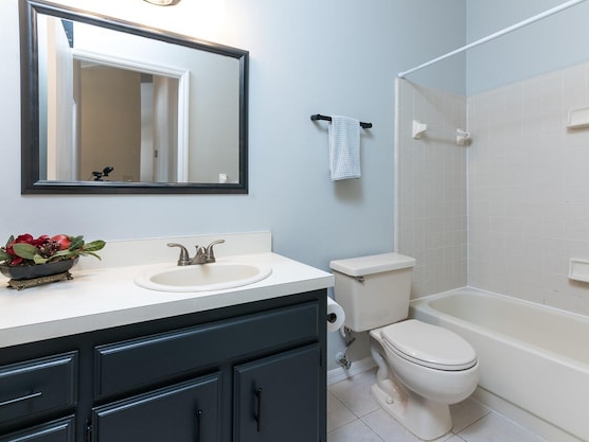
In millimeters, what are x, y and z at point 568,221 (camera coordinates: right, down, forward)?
(1625, -1, 1830)

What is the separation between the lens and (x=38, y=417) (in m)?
0.74

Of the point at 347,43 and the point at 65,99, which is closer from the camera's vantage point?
the point at 65,99

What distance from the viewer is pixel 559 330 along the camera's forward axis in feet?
6.01

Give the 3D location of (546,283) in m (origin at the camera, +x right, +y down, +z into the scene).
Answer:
(1.58, 0.39, 1.94)

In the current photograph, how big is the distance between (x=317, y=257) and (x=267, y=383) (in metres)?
0.82

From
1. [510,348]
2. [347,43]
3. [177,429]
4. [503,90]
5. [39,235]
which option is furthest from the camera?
[503,90]

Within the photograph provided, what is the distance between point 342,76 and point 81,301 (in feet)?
5.24

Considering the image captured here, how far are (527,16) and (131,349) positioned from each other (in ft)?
9.16

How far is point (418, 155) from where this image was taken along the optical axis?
81.7 inches

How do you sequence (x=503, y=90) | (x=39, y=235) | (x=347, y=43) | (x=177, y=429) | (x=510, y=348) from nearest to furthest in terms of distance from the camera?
(x=177, y=429) → (x=39, y=235) → (x=510, y=348) → (x=347, y=43) → (x=503, y=90)

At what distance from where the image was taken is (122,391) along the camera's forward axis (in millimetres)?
818

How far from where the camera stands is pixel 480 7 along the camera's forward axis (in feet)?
7.36

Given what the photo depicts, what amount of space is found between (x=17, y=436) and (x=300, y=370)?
722 millimetres

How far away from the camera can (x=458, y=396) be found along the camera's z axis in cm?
130

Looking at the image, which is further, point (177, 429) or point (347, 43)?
point (347, 43)

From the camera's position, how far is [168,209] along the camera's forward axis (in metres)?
1.36

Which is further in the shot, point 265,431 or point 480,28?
point 480,28

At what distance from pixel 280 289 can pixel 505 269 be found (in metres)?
1.90

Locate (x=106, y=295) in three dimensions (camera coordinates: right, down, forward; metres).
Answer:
(-0.54, 0.21, 0.92)

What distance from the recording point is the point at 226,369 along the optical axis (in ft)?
3.11

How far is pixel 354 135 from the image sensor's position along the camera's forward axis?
172 cm

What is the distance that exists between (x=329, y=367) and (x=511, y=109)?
2050 mm
